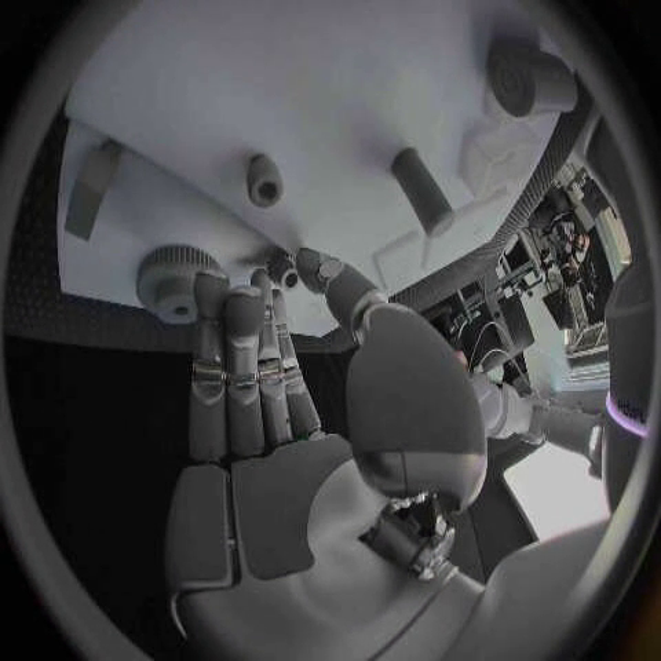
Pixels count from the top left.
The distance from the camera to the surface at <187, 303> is 3.8in.
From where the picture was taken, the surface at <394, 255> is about 6.9in away.
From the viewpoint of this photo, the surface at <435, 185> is 2.6in away.
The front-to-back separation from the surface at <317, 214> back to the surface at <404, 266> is 4.6in.
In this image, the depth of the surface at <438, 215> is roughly 2.5in.
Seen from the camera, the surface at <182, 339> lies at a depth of 7.0in.
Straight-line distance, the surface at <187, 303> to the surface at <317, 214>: 3.6in.
